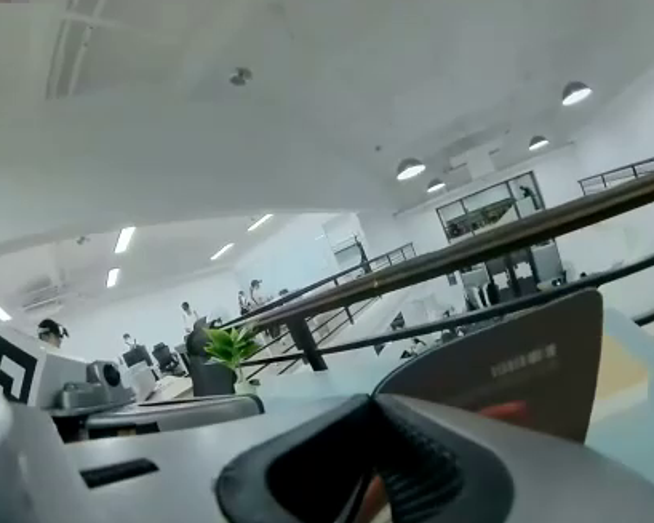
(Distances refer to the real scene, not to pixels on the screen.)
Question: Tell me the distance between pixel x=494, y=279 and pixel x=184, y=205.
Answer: Somewhere around 25 feet.

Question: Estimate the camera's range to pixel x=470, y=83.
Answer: Maybe 11 feet.

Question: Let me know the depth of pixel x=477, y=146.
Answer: Pixel x=477, y=146 sits about 18 feet away.

